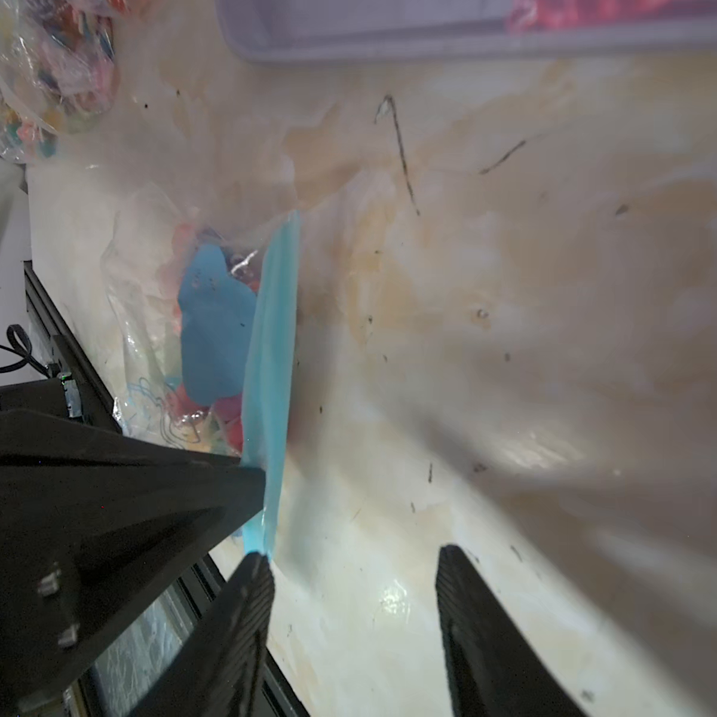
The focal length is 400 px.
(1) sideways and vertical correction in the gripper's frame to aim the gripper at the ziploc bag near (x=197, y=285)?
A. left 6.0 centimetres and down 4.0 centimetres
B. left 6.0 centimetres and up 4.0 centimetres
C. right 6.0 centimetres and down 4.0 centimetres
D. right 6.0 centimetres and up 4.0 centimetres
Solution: B
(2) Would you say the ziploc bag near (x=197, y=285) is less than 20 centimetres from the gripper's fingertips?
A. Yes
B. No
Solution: A
